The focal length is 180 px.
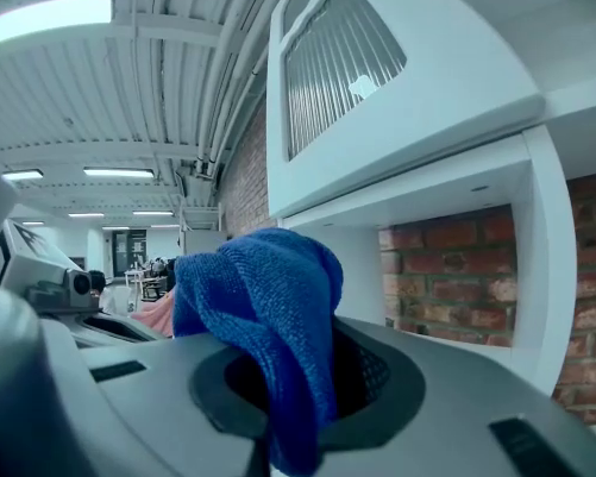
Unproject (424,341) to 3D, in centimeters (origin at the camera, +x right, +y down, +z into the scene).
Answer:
(5.4, 4.6, 6.2)

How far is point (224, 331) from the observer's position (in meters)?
0.067

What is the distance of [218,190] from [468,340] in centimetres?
369.1

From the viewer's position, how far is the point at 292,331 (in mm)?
66

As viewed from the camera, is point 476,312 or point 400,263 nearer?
point 476,312

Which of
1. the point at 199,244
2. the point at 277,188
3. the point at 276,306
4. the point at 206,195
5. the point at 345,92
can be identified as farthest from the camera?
the point at 206,195

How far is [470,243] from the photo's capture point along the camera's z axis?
0.265 m

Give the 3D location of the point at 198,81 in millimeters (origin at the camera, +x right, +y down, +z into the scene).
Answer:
(-1047, -1548, 1338)

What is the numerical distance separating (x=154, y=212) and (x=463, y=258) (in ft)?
15.181

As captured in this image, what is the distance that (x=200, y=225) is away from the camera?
2881mm

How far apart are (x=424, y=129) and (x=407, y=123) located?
1.3cm

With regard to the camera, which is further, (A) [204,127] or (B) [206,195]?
(B) [206,195]

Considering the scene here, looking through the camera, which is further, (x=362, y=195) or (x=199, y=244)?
(x=199, y=244)

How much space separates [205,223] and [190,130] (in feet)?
4.775

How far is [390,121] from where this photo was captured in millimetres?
95

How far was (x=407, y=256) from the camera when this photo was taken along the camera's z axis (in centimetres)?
39.1

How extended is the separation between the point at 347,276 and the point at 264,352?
10.61 inches

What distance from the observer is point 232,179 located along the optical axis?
2.152 metres

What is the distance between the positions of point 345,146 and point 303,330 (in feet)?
0.440

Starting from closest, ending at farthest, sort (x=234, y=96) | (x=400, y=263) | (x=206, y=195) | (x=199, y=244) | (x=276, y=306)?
(x=276, y=306)
(x=400, y=263)
(x=234, y=96)
(x=199, y=244)
(x=206, y=195)

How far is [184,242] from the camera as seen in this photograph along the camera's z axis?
6.277 feet

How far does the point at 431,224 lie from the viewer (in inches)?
13.21

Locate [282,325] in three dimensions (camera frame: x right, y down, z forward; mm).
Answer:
(-6, 34, 67)
